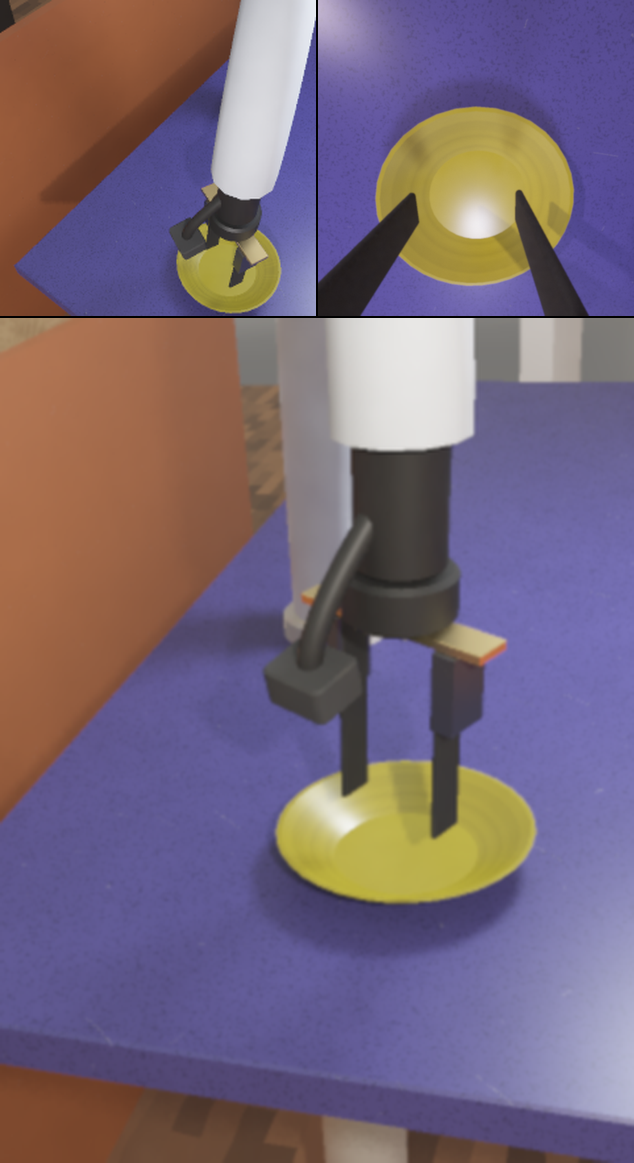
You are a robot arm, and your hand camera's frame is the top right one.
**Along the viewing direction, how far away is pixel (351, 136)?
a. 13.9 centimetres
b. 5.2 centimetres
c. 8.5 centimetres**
a

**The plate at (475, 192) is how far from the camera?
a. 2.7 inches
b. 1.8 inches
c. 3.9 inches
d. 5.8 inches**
d

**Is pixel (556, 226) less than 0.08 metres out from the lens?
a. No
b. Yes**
a

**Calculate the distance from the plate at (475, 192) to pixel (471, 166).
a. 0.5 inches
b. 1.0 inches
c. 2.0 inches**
b

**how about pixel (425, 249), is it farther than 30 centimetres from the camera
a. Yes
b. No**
b

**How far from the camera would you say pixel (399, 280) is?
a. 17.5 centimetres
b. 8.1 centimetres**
a

